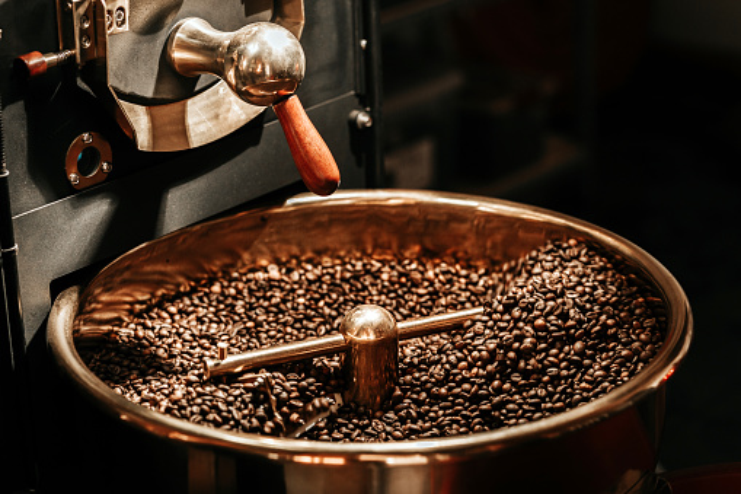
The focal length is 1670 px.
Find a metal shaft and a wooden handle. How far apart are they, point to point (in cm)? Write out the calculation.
Metal shaft: pixel (329, 343), depth ≈ 143.1 cm
Wooden handle: pixel (307, 147), depth ≈ 142.4 cm
Offset in the image plane ≈ 16.8 cm
Depth offset = 143.1 - 142.4 = 0.7 cm
Straight-line distance = sqrt(offset in the image plane^2 + depth offset^2) = sqrt(16.8^2 + 0.7^2) = 16.8 cm
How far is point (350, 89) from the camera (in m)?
1.66
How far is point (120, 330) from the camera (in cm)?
149.2
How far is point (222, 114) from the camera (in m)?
1.51
